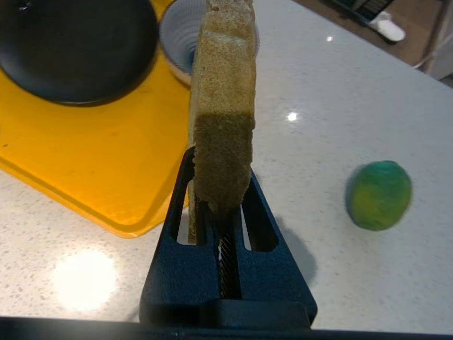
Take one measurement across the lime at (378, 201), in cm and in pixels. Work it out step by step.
Real size ≈ 7.9 cm
Endpoints: (378, 161), (378, 230)
Apparent size = 230 − 161 = 69 px
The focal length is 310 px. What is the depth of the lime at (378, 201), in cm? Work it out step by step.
Depth = focal length × real size ÷ apparent size = 310 × 7.9 ÷ 69 = 35.5 cm
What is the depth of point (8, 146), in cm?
35.0
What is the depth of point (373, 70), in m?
0.431
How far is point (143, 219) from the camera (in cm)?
35.0
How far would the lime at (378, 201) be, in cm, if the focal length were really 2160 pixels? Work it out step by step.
Depth = focal length × real size ÷ apparent size = 2160 × 7.9 ÷ 69 = 247.3 cm
